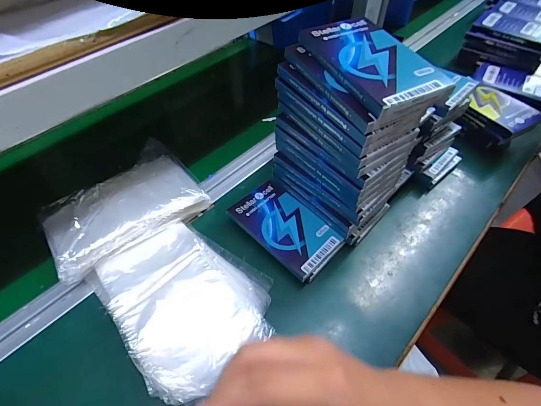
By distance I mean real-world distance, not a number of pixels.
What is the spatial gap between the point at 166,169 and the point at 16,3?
223 mm

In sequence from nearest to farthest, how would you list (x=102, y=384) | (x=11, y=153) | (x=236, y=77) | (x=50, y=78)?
(x=50, y=78) < (x=102, y=384) < (x=11, y=153) < (x=236, y=77)

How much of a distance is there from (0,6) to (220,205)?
0.295 meters

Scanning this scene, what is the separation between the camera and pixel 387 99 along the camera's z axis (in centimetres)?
23.9

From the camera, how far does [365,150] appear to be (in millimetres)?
269

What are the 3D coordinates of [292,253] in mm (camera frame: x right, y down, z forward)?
(25, 60, 354)

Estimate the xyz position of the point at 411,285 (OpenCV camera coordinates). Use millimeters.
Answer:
(166, 97, 352)

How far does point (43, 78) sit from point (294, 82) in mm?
217

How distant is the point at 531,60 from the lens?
0.563 m

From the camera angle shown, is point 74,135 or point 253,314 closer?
point 253,314

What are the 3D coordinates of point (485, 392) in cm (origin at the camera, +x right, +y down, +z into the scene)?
(17.2, 15.1, 23.7)

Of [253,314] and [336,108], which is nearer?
[336,108]

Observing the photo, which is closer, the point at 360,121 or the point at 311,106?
the point at 360,121

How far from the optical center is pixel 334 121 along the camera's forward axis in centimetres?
28.0

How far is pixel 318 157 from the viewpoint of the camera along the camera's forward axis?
32.7 centimetres

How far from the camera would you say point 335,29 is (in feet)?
0.993

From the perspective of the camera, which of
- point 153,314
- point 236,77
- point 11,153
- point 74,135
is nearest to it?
point 153,314

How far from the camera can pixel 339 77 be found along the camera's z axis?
0.268 metres

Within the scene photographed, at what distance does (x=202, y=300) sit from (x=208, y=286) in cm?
1.7

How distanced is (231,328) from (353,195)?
187 mm

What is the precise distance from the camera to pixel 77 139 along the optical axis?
0.536 meters

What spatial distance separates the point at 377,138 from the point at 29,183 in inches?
20.60

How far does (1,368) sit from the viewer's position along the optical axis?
0.309 metres
